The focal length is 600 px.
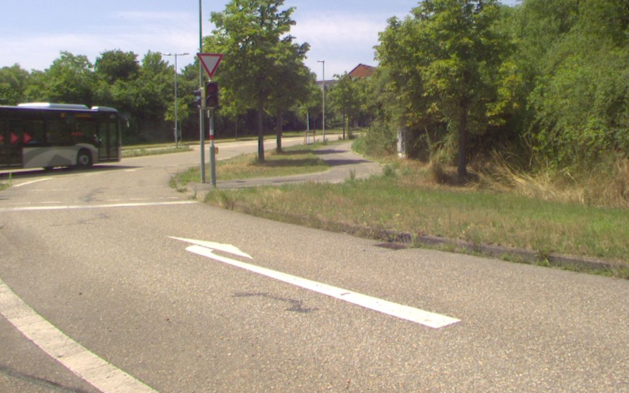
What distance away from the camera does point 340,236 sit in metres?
9.68

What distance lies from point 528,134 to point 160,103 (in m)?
63.5

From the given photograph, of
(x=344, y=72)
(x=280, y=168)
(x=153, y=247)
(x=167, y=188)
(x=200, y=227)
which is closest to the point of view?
(x=153, y=247)

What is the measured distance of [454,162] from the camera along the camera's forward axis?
69.0 ft

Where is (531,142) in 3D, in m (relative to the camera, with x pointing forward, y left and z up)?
(16.32, -5.97, 1.42)

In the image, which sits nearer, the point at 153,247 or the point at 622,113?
the point at 153,247

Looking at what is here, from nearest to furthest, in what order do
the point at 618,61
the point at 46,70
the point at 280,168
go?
the point at 618,61
the point at 280,168
the point at 46,70

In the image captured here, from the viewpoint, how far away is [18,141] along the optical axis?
26233mm

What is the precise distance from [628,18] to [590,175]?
5.21m

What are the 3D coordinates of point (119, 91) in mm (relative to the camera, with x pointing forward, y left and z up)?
(71675, 23316, 12162)

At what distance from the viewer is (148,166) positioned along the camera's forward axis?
31012 millimetres

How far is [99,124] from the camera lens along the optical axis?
3126cm

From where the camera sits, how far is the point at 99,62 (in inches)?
3036

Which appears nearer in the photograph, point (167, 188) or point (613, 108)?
point (613, 108)

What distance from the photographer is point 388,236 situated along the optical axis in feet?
30.2

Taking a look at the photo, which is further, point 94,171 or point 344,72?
point 344,72

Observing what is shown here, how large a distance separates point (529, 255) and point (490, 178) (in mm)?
8675

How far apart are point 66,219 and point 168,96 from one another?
6558 cm

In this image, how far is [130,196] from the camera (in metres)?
16.6

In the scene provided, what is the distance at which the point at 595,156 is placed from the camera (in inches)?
574

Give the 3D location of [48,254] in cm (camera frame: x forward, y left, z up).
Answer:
(796, 344, -70)

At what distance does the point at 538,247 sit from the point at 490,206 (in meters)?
4.52

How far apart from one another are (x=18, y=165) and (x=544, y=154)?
2111cm
